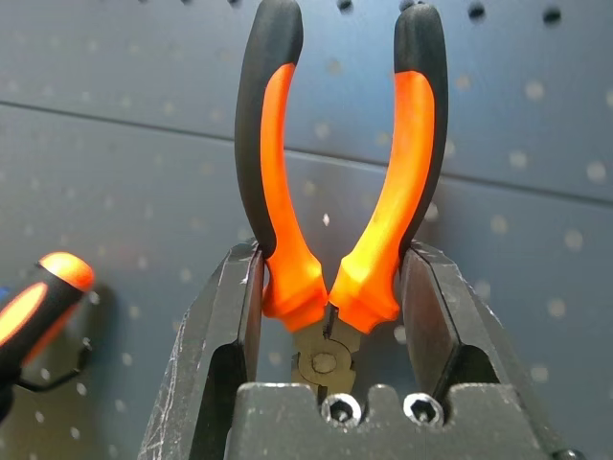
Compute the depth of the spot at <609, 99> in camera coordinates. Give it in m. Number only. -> 0.136
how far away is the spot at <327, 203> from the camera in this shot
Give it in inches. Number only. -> 6.5
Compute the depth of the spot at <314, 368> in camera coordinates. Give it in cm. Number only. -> 13.6
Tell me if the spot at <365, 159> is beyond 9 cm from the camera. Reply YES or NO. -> YES.
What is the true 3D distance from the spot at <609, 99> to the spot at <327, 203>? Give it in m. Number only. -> 0.111
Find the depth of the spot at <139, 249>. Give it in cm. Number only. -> 19.5
